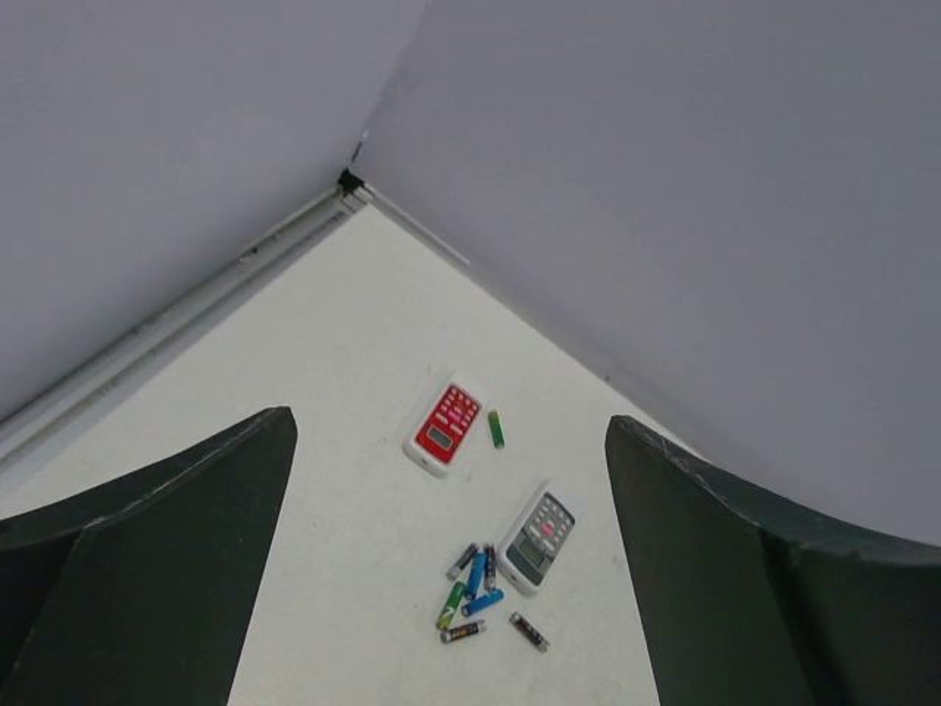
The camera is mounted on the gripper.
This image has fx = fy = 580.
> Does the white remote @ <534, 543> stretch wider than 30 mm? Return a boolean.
true
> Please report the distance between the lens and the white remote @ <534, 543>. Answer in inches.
I'd say 22.3 in.
